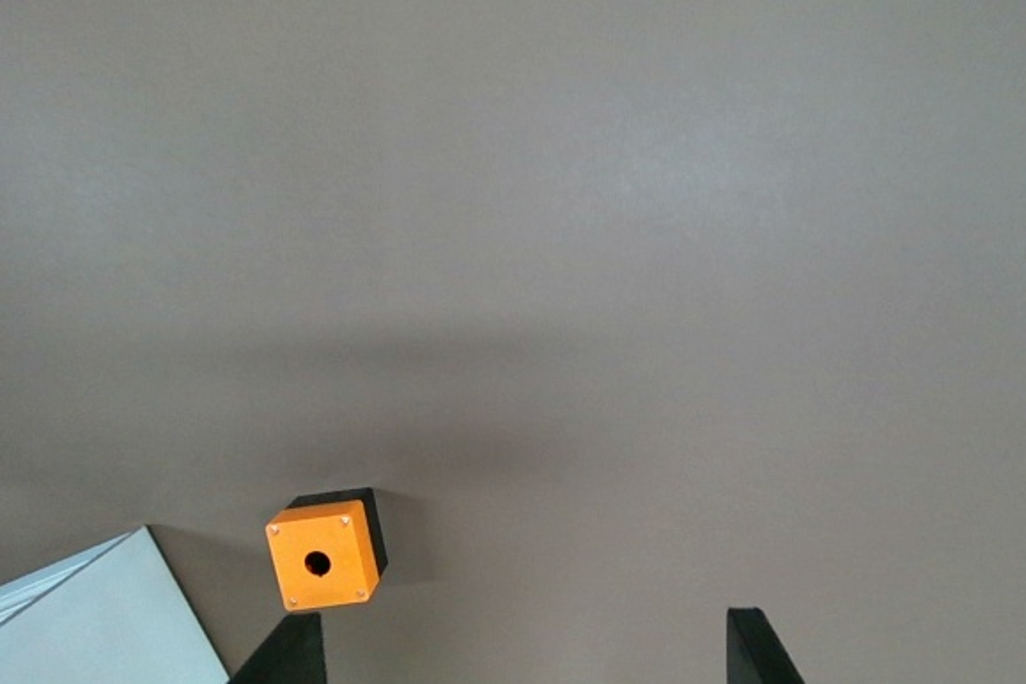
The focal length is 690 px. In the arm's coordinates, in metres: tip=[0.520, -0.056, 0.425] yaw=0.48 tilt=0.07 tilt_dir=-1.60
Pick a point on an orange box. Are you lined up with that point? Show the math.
Orange box: pixel (325, 541)
Going straight down, the gripper lands at: (570, 354)
Gap right in the image ≈ -0.197 m
Gap up in the image ≈ -0.141 m
Image right, in the arm's axes = (cos(yaw), sin(yaw)) = (cos(0.48), sin(0.48)) = (0.887, 0.462)
Image up, in the arm's axes = (-sin(yaw), cos(yaw)) = (-0.462, 0.887)
Move = gap right × image right + gap up × image up = -0.197 × (0.887, 0.462) + (-0.141) × (-0.462, 0.887) = (-0.110, -0.216) m
Target = tip + move = (0.520, -0.056) + (-0.110, -0.216) = (0.410, -0.272) m
Distance to move = √((-0.110)² + (-0.216)²) = 0.242 m
Lined up (within 0.02 m)? 0.242 ≥ 0.02, so no
